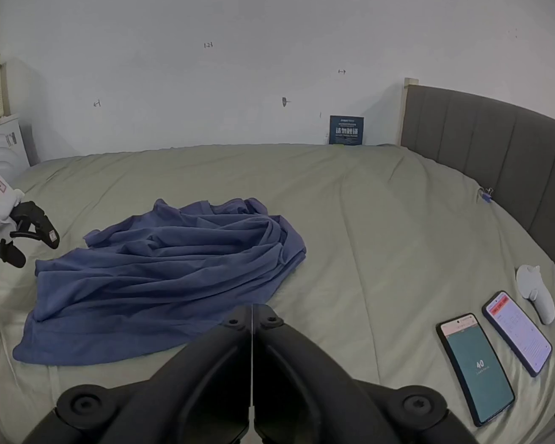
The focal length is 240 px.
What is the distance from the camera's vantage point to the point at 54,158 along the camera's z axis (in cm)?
103.4

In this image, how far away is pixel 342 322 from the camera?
0.961 feet

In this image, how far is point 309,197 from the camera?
56.1 cm

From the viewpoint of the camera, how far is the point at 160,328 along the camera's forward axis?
26.0 centimetres

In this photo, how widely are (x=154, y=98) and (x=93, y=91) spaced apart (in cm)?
38.2

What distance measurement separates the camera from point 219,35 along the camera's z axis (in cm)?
82.8

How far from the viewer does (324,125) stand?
1084 millimetres

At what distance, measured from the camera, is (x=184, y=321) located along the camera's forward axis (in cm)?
27.4

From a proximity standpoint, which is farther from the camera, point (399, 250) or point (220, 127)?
point (220, 127)

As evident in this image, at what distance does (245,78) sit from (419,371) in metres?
1.138

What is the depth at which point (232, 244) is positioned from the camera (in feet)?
1.158

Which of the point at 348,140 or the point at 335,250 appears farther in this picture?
the point at 348,140

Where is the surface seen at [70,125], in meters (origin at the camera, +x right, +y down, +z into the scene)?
(-1.176, -0.543, 0.949)

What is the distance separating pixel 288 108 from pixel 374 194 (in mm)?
673

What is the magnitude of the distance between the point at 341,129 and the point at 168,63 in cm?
88.7

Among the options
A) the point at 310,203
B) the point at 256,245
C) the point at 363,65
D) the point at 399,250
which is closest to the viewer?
the point at 256,245

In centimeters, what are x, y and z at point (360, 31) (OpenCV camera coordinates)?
(41.3, -86.7, 84.1)

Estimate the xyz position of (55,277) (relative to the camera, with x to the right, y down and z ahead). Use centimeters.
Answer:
(-32.6, 9.0, 24.7)

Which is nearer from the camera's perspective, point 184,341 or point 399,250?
point 184,341

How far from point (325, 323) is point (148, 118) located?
118.0 cm

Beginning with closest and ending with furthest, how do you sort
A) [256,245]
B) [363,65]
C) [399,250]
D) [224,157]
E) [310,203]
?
[256,245], [399,250], [310,203], [224,157], [363,65]

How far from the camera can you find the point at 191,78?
922 millimetres

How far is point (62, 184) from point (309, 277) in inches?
35.22
